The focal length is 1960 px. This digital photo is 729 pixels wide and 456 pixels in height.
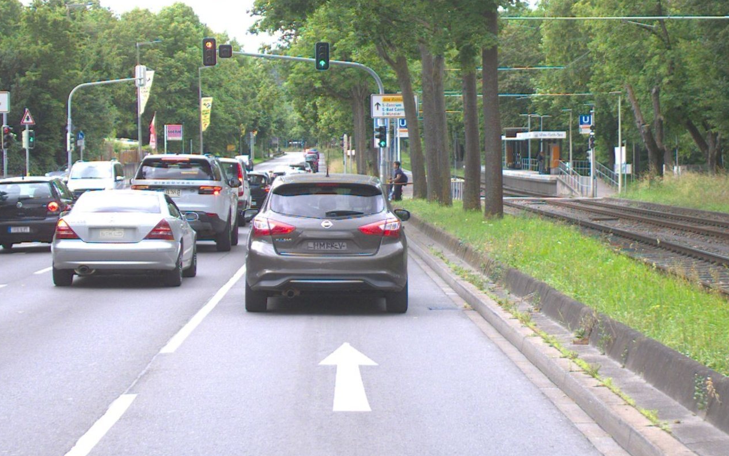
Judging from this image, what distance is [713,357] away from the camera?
13035 millimetres

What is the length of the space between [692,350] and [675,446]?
325 cm

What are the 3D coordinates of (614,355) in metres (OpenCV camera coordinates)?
(1.89, 0.96, 14.85)

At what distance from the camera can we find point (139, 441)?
11.4 m

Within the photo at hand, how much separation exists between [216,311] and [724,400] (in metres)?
11.7

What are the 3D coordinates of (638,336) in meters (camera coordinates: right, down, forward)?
(2.04, 0.80, 14.56)

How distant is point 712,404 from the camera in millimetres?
10930

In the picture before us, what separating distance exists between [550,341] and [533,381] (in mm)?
1997

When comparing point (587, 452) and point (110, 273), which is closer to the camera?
point (587, 452)

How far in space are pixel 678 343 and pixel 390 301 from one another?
7.32m

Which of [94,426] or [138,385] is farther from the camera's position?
[138,385]

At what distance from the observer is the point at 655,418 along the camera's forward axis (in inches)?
449

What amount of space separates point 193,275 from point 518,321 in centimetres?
783

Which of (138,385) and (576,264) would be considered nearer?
(138,385)

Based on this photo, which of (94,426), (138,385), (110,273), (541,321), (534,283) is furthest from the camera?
(110,273)

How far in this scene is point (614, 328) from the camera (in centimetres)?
1468

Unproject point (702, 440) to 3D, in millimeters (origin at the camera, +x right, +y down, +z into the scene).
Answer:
(1798, 1123, 10448)

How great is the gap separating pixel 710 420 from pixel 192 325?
9597 millimetres

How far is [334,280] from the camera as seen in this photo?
20.1 m

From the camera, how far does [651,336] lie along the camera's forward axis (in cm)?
1490

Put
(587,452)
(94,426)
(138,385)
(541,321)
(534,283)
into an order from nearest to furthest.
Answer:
(587,452), (94,426), (138,385), (541,321), (534,283)

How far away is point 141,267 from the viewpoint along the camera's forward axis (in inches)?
1003

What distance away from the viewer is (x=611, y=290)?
19.3 meters
